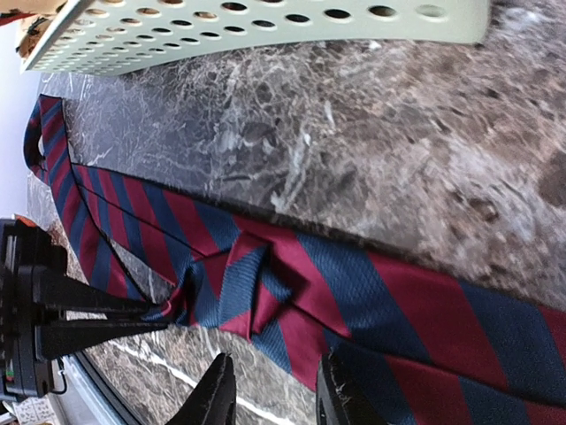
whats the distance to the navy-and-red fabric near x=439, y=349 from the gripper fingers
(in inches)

2.2 in

